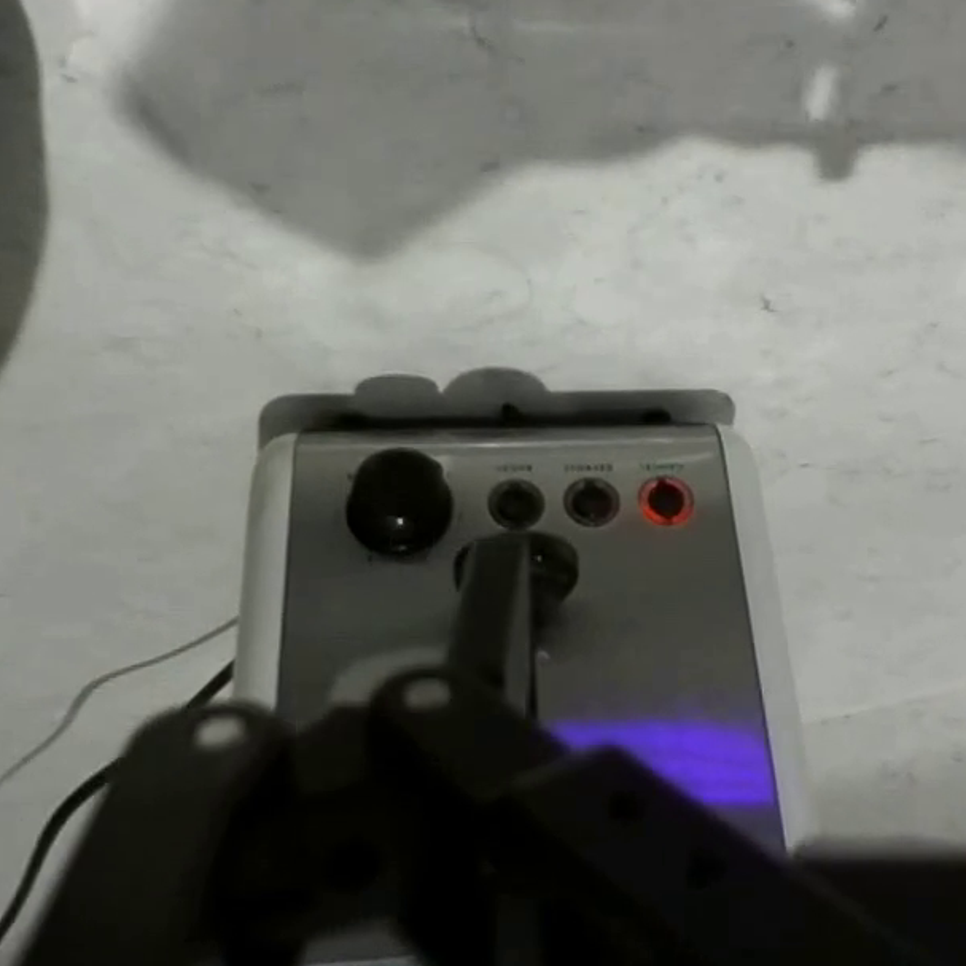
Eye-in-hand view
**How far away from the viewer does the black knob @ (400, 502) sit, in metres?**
0.325 m.

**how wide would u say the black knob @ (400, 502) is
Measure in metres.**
0.030 m.

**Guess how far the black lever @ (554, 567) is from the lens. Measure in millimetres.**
327 mm.

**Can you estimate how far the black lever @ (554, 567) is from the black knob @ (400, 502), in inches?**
1.8 in.

